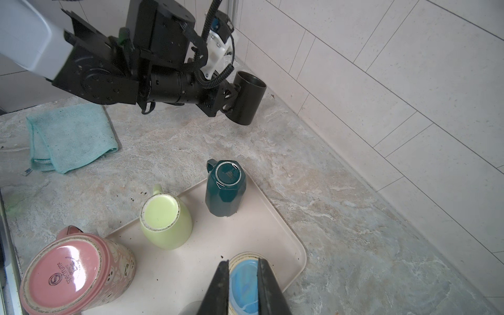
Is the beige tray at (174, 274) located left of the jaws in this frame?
yep

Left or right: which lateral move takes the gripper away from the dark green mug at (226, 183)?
right

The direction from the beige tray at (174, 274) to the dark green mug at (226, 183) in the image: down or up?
up

